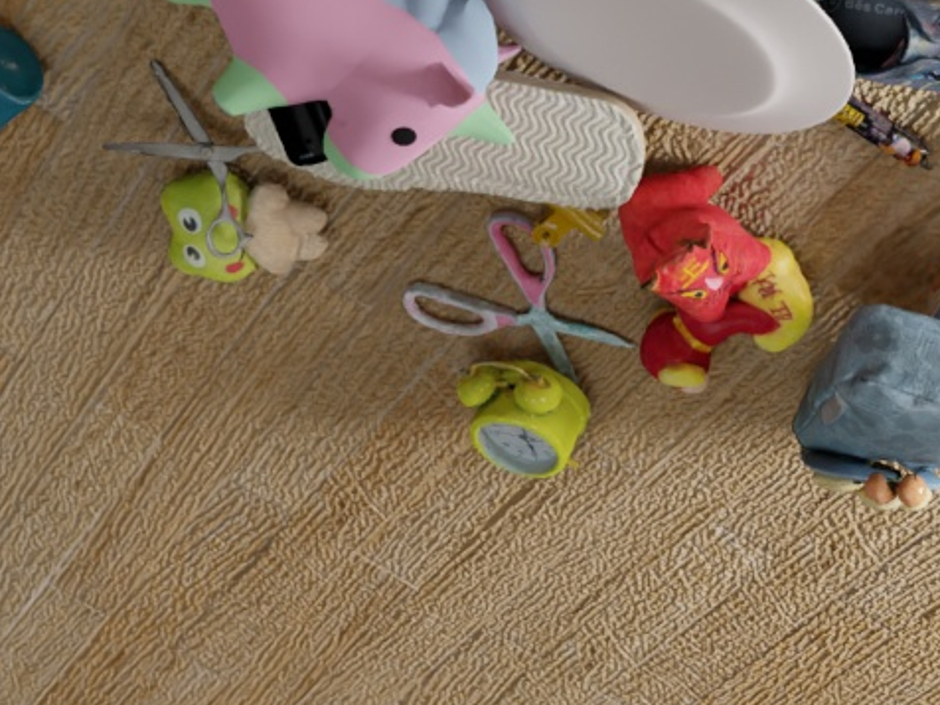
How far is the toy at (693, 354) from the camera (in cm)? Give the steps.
Edge pixels: (651, 375), (799, 261)
Actual size across the view ~ 12.7 cm
Apparent size = sqrt((799 - 651)**2 + (375 - 261)**2) = 187 px
Focal length ~ 1810 px
Depth = focal length * actual size / apparent size = 1810 * 12.7 / 187 = 122.9 cm
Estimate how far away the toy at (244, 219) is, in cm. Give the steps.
Edge pixels: (163, 217), (328, 241)
Actual size across the view ~ 11.7 cm
Apparent size = sqrt((328 - 163)**2 + (241 - 217)**2) = 167 px
Depth = focal length * actual size / apparent size = 1810 * 11.7 / 167 = 126.8 cm
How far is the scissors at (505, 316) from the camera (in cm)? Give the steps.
Edge pixels: (503, 211), (619, 347)
Actual size across the view ~ 12.9 cm
Apparent size = sqrt((619 - 503)**2 + (347 - 211)**2) = 179 px
Depth = focal length * actual size / apparent size = 1810 * 12.9 / 179 = 130.4 cm
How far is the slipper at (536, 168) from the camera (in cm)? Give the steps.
Edge pixels: (242, 122), (648, 155)
Actual size across the view ~ 26.4 cm
Apparent size = sqrt((648 - 242)**2 + (155 - 122)**2) = 407 px
Depth = focal length * actual size / apparent size = 1810 * 26.4 / 407 = 117.4 cm
